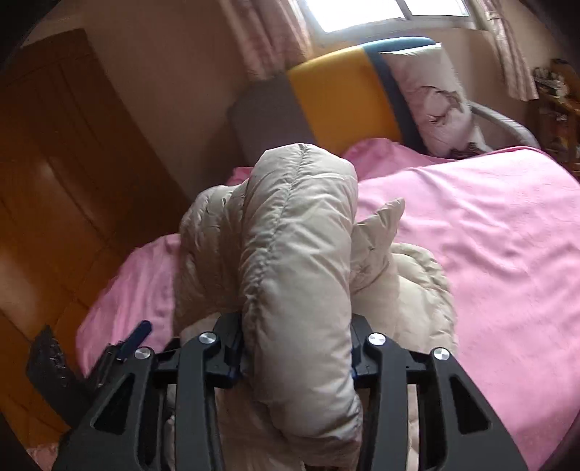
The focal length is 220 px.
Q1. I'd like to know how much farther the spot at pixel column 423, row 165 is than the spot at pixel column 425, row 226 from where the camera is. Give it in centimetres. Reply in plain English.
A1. From the viewpoint, the spot at pixel column 423, row 165 is farther than the spot at pixel column 425, row 226 by approximately 35.5 cm.

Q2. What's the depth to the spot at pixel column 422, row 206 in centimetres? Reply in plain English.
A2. The image puts the spot at pixel column 422, row 206 at a depth of 33.2 cm.

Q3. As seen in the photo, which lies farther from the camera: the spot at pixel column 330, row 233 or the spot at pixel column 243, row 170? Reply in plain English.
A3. Depth comparison of the spot at pixel column 330, row 233 and the spot at pixel column 243, row 170: the farther is the spot at pixel column 243, row 170.

